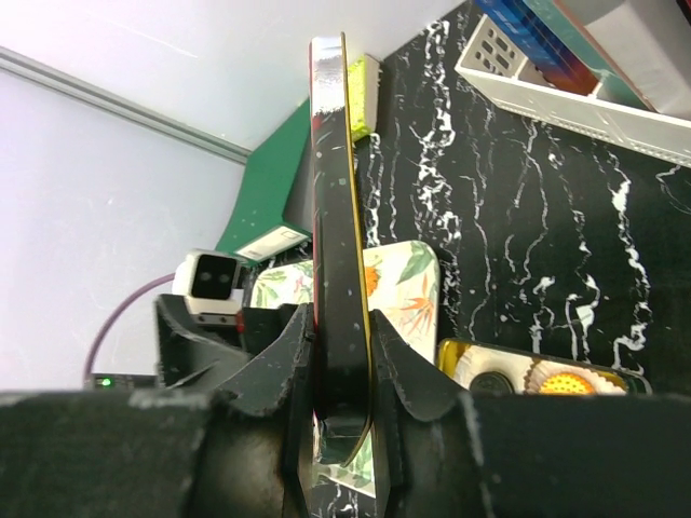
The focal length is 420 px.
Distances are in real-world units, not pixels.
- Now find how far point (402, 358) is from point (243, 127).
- It's about 911 millimeters.
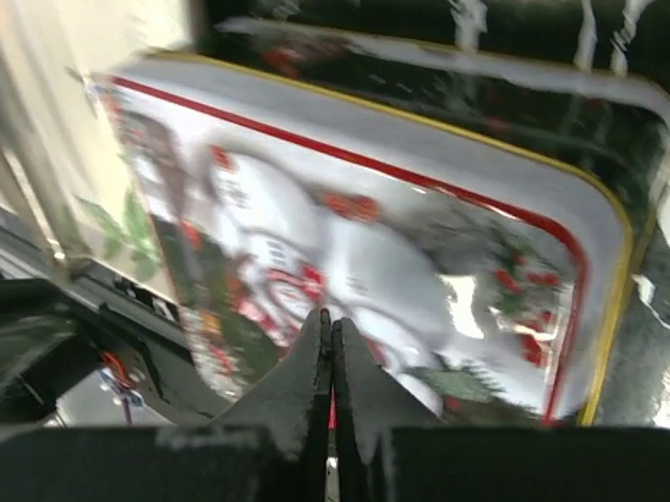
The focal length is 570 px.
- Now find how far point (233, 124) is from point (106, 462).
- It's about 132 millimeters.
